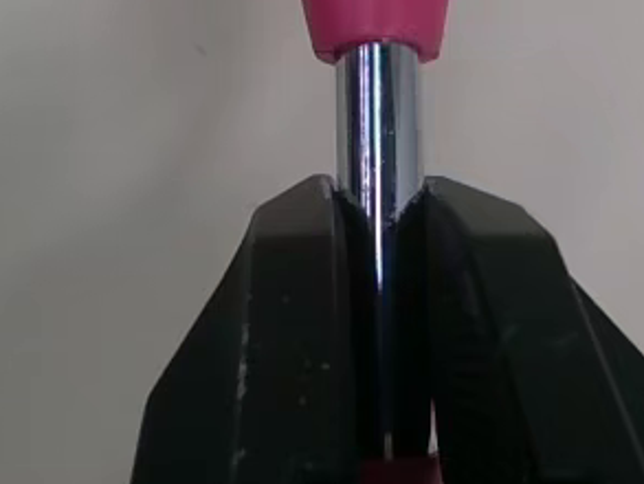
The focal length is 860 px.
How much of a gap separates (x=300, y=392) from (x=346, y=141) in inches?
1.51

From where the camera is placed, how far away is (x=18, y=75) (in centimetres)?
13.7

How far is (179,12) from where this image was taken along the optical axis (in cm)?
14.3

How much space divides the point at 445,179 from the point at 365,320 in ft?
0.058

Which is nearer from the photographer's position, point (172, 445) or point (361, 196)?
point (172, 445)

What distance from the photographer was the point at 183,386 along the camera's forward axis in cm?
6.6

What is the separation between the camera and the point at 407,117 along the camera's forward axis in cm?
9.4

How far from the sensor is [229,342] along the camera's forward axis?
68 millimetres

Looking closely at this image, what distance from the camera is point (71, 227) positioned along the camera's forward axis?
0.450ft

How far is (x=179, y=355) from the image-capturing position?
2.69 inches

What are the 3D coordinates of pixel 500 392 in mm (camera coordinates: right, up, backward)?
(13, -11, -66)

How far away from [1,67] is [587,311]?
0.341 ft

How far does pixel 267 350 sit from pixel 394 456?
0.086 ft

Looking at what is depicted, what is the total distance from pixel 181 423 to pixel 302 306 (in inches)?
0.51

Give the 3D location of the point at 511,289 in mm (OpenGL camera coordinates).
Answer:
(15, -4, -71)

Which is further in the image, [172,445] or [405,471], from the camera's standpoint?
[405,471]

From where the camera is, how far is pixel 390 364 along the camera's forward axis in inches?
3.45

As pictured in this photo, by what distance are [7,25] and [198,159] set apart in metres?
0.038

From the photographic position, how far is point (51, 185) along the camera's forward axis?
0.137 m

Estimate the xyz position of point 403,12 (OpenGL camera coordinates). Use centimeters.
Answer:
(0.9, 2.6, -9.4)
